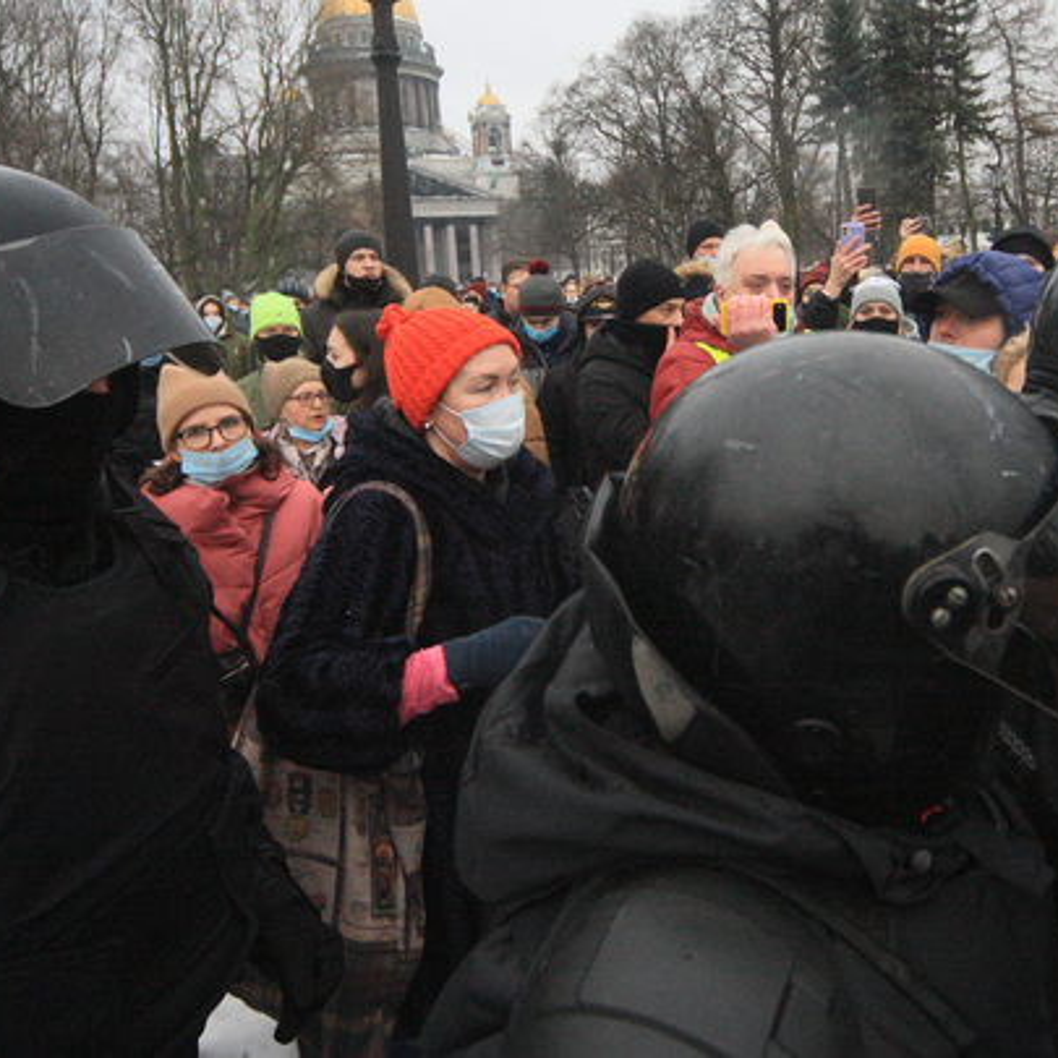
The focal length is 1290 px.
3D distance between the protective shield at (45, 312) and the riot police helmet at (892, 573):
60.6 cm
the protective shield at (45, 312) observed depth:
91.3 cm
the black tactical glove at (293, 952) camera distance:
114.5 cm
